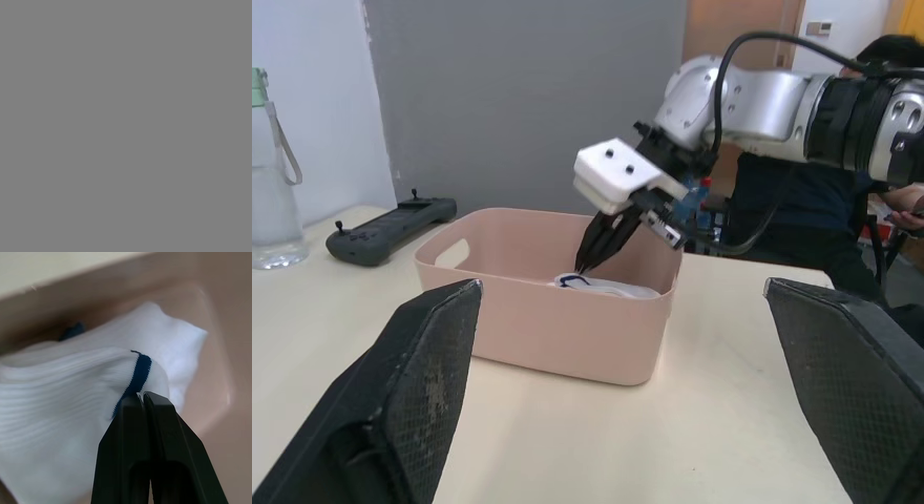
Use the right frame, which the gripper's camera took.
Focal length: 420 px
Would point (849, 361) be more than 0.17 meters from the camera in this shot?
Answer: nope
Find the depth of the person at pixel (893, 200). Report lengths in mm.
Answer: 1042 millimeters
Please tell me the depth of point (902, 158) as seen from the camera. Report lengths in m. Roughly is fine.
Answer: 0.26 meters
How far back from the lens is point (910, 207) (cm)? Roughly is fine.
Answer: 101 centimeters
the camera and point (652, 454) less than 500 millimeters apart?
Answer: yep
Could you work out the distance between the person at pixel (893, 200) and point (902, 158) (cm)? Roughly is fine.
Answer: 97 centimeters
